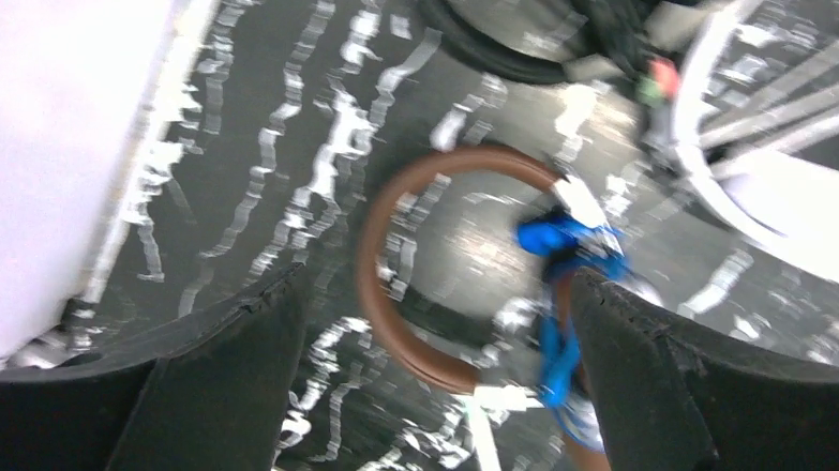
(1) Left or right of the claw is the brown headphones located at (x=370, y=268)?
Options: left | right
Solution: left
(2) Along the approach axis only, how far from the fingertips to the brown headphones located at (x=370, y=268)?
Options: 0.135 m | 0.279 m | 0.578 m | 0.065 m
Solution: 0.065 m
